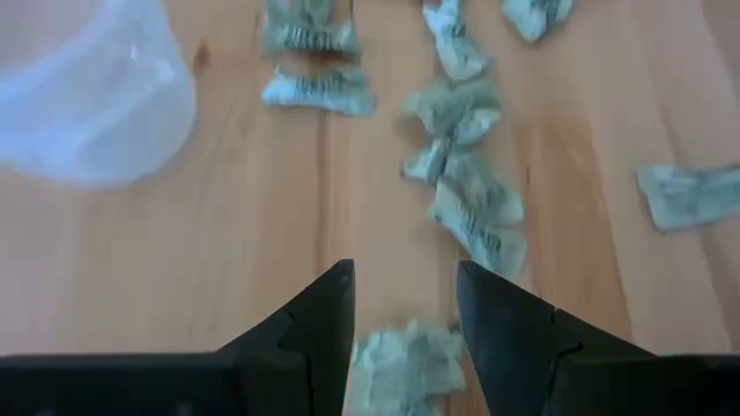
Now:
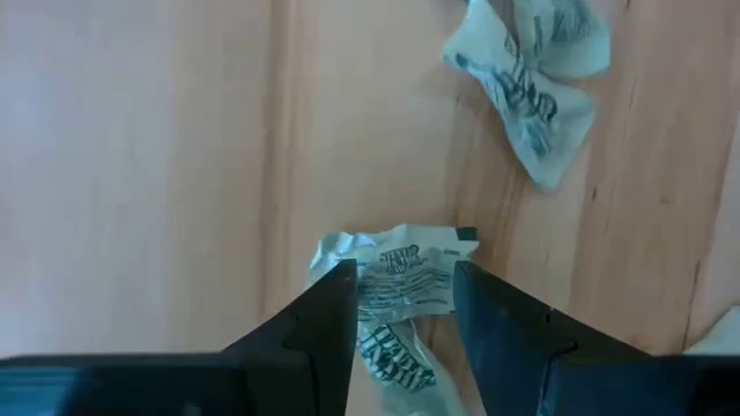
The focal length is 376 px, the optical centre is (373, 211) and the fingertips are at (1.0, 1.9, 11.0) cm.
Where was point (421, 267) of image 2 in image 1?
[430, 352]
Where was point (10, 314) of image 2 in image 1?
out of view
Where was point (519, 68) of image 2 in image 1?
[471, 220]
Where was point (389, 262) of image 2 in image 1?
[408, 350]
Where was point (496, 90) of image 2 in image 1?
[461, 235]
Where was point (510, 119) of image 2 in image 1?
[473, 251]
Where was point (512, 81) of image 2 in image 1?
[469, 228]
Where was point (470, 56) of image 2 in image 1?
[442, 216]
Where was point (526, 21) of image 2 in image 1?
[471, 197]
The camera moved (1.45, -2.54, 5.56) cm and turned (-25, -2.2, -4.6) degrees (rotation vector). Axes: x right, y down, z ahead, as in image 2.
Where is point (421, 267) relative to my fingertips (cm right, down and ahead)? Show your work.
Same point in image 1: (430, 352)
Lens distortion: small
With the camera's turn undone = (430, 352) rotated by (25, 2.2, 4.6) degrees = (437, 187)
Shift in y = 187 - 267 = -80 px
Pixels from centre = 187 - 211 = -24 px
Depth = (focal length * move down - pixels from centre * move ahead) / shift = (376 * (-2.54) - (-24) * 5.56) / (-80) = (-955.04 - (-133.44)) / (-80) = -821.6 / (-80) = 10.3 cm
Right of the camera = (x - centre x) * depth / focal length = (421 - 373) * 10.3 / 376 = 1.3 cm
Down from the camera = (y - centre y) * depth / focal length = (267 - 211) * 10.3 / 376 = 1.5 cm
From the fingertips = (right, down, depth) - fingertips = (1.3, 1.5, 10.3) - (1.0, 1.9, 11.0) = (0.3, -0.4, -0.7) cm
Would closing now pinch that exact spot? yes
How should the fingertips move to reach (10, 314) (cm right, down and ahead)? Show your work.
Same point in image 1: out of view, so can't triangulate
Depth ≈ 11.8 cm
Right of the camera = (x - centre x) * depth / focal length = (10 - 373) * 11.8 / 376 = -11.4 cm
Down from the camera = (y - centre y) * depth / focal length = (314 - 211) * 11.8 / 376 = 3.2 cm
From the fingertips = (right, down, depth) - fingertips = (-11.4, 3.2, 11.8) - (1.0, 1.9, 11.0) = (-12.4, 1.3, 0.8) cm
Would closing now pinch that exact spot? no
